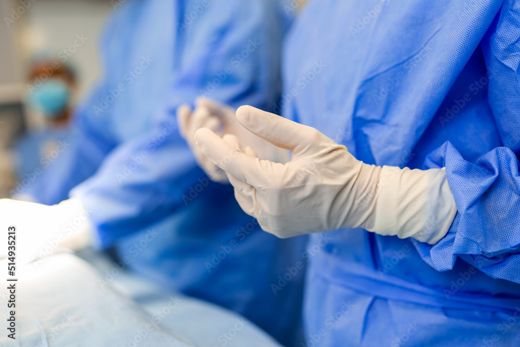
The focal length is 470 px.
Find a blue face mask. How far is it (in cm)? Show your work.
Position in the image: (50, 98)
Endpoints: (30, 107), (68, 89)
Size in the image = √((68 − 30)² + (107 − 89)²) = 42 px
Actual size ≈ 12.9 cm
Distance from the camera = focal length × actual size ÷ size in the image = 470 × 12.9 ÷ 42 = 144.4 cm
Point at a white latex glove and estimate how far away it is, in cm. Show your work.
Position in the image: (328, 185)
Endpoints: (199, 148), (453, 218)
Size in the image = √((453 − 199)² + (218 − 148)²) = 263 px
Actual size ≈ 24.1 cm
Distance from the camera = focal length × actual size ÷ size in the image = 470 × 24.1 ÷ 263 = 43.1 cm
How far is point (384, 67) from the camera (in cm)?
45.1
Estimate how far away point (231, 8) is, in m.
0.685
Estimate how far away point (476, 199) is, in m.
0.393
